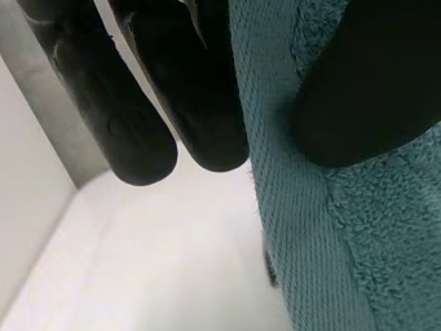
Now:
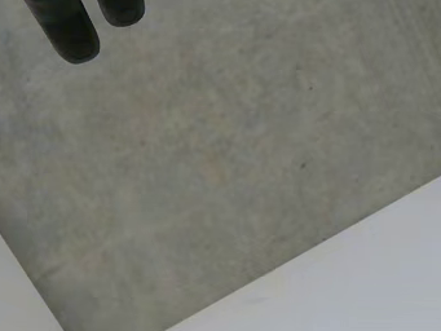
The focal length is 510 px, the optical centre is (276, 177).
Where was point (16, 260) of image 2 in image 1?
out of view
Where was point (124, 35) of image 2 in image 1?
out of view
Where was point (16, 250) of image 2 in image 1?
out of view
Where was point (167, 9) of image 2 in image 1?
out of view
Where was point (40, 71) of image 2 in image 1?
out of view
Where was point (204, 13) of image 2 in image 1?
out of view
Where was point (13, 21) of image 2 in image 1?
out of view
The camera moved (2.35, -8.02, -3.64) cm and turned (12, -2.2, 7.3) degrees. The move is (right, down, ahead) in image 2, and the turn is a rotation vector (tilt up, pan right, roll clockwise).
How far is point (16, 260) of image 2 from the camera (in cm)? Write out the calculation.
In image 1: out of view, so can't triangulate
Depth by eye: about 59.7 cm
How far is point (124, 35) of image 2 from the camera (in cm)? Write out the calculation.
In image 1: out of view, so can't triangulate
Depth by eye: about 59.5 cm
